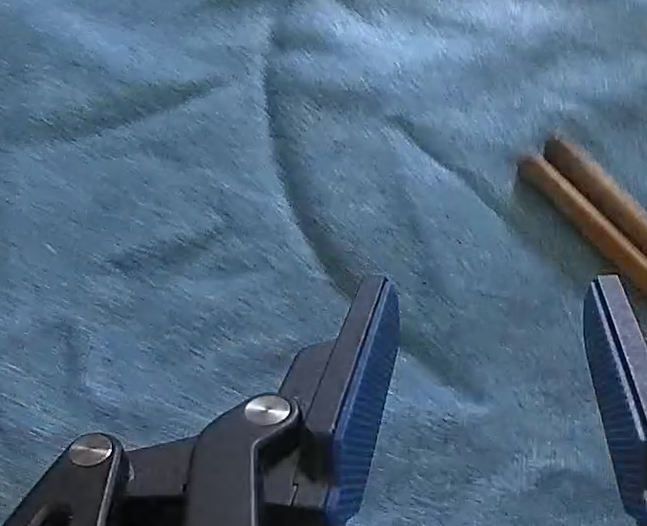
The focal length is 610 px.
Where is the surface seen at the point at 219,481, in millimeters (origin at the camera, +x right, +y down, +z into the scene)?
(-15, 29, 76)

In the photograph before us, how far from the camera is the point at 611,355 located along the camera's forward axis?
9.1 cm

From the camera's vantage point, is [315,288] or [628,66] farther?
[628,66]

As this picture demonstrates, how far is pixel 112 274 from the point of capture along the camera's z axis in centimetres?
16.4

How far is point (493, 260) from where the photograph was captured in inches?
6.62

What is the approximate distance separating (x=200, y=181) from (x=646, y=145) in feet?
0.48

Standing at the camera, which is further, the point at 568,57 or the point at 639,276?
the point at 568,57

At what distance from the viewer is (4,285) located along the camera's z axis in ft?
0.53

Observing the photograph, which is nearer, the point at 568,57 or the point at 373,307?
the point at 373,307

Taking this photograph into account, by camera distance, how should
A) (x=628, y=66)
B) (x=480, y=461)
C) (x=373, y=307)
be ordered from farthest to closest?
(x=628, y=66) → (x=480, y=461) → (x=373, y=307)

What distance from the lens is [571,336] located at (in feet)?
0.52

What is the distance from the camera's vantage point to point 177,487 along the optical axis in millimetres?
82

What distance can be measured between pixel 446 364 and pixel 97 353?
9.3 centimetres

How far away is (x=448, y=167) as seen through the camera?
0.18 metres

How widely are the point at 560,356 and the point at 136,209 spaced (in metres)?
0.12

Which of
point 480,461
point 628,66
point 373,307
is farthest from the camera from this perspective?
point 628,66

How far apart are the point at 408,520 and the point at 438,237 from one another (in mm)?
79

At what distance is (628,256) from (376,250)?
7.5cm

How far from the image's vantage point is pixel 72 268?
0.537ft

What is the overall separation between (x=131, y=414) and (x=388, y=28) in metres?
0.15

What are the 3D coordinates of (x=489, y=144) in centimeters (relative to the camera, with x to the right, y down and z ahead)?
(5.2, -3.7, 18.2)

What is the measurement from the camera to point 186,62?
0.627 ft

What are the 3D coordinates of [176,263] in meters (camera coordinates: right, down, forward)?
(-0.041, 0.001, 0.166)
